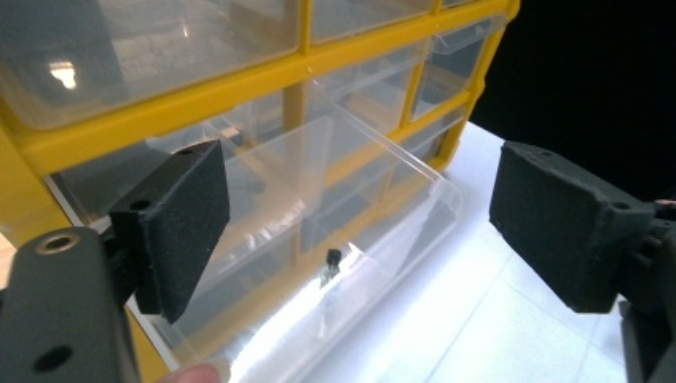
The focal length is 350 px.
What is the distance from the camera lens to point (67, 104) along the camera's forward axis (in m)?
0.11

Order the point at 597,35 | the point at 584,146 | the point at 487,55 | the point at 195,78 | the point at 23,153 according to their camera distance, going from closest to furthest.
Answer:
the point at 23,153 < the point at 195,78 < the point at 487,55 < the point at 597,35 < the point at 584,146

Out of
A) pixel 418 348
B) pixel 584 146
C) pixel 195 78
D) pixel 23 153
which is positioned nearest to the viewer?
pixel 23 153

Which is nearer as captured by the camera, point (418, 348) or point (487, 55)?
point (418, 348)

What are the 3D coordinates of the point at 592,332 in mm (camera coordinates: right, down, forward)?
(239, 132, 319)

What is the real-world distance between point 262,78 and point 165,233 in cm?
10.2

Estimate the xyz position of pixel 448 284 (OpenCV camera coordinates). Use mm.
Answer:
(110, 92, 336)

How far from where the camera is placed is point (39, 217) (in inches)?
4.50

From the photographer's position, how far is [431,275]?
1.120 ft

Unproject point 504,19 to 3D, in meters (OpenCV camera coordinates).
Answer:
(0.150, -0.152, 0.305)

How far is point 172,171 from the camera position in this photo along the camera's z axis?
0.268 ft

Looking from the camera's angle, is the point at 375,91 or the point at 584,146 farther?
the point at 584,146

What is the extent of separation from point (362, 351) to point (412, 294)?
2.91 inches

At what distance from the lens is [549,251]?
83 millimetres

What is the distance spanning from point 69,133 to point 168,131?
3.2 cm

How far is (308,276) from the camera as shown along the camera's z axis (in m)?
0.31

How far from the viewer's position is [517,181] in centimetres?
9.3

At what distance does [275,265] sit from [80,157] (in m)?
0.20

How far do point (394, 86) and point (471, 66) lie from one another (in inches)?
5.24

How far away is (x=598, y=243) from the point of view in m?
0.07

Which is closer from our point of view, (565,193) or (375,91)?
(565,193)

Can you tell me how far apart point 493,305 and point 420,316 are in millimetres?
76

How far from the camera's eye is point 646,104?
75.4 cm
